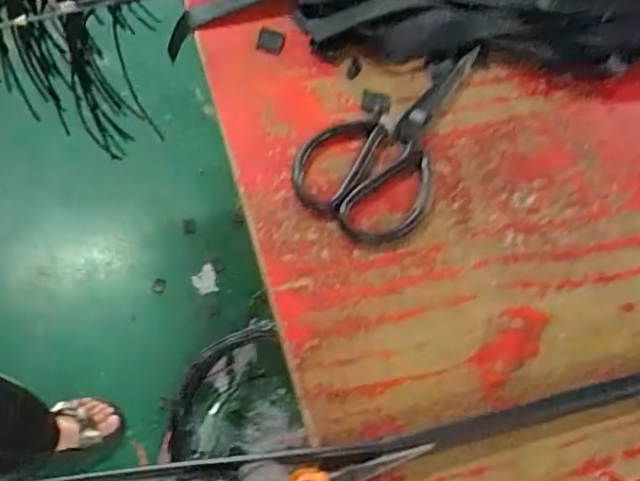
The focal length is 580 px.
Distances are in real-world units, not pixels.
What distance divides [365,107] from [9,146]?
107.4cm

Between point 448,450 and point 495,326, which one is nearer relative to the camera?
point 448,450

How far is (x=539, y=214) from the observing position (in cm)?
51.3

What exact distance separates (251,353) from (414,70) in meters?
0.756

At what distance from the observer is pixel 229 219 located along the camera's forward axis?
4.156 ft

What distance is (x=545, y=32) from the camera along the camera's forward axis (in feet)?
1.926

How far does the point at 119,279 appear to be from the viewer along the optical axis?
1.196 meters

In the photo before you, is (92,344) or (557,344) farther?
(92,344)

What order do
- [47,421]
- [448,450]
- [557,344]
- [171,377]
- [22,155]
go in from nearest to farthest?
1. [448,450]
2. [557,344]
3. [47,421]
4. [171,377]
5. [22,155]

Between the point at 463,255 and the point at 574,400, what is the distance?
0.430 feet

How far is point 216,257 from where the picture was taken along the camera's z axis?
1.238 meters

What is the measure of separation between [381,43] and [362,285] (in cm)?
23.5

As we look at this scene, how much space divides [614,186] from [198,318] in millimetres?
852

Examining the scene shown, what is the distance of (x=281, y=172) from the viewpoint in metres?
0.487

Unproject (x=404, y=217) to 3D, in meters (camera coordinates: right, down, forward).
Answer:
(0.067, -0.018, 0.486)

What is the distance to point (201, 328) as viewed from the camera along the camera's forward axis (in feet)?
3.882

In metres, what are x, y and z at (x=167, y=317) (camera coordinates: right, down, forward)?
(-0.319, 0.160, 1.188)

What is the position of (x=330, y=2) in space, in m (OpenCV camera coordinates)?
(0.008, -0.221, 0.559)

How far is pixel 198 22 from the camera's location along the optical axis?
1.799 ft

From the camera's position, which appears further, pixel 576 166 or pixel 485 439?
pixel 576 166

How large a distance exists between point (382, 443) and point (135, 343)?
0.873 metres

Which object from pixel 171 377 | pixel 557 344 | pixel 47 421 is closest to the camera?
pixel 557 344

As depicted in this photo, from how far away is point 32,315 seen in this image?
1153 mm
